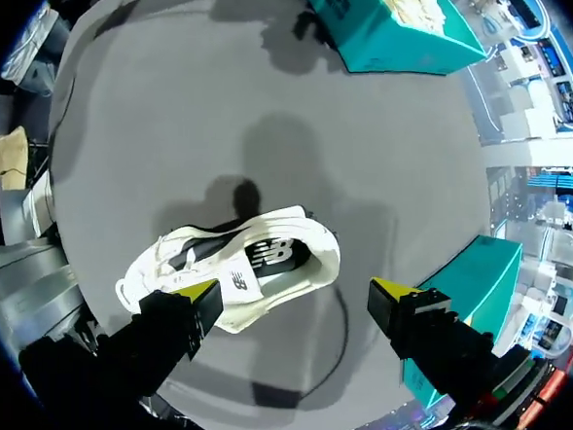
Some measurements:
Given the spot at pixel column 421, row 133 and the spot at pixel column 308, row 66, return the one farther from the camera. Use a full sentence. Answer: Between the spot at pixel column 421, row 133 and the spot at pixel column 308, row 66, the more distant from the lens is the spot at pixel column 421, row 133.
How far is the spot at pixel column 472, row 184 from where the picture was taken? Use a full sentence. Answer: The camera depth at the spot at pixel column 472, row 184 is 32.9 cm.
distance camera the spot at pixel column 210, row 368
Use a full sentence. Answer: The spot at pixel column 210, row 368 sits 28.8 cm from the camera.
How far would I have to move to get from the spot at pixel column 308, row 66 to the spot at pixel column 472, row 184 in a straight line? Use a full sentence. Answer: Between the spot at pixel column 308, row 66 and the spot at pixel column 472, row 184, the distance is 43.4 cm.
In three-dimensional space, how far apart are the spot at pixel column 187, row 147 and the spot at pixel column 210, row 368? Use a full sentence. Answer: distance from the spot at pixel column 187, row 147 to the spot at pixel column 210, row 368 is roughly 37.9 cm
Find the distance between the spot at pixel column 187, row 147 and the camera. Use a full sentence. Answer: The depth of the spot at pixel column 187, row 147 is 24.7 cm.
How far apart are the spot at pixel column 421, row 133 and the spot at pixel column 213, row 375 in real space, point to point? Use a full sentence. Answer: Measured point to point, the spot at pixel column 421, row 133 and the spot at pixel column 213, row 375 are 59.9 cm apart.
How far does the spot at pixel column 275, row 385 lie from the point of view of this shot? Use a full sentence. Answer: The camera sees the spot at pixel column 275, row 385 at a depth of 31.3 cm.
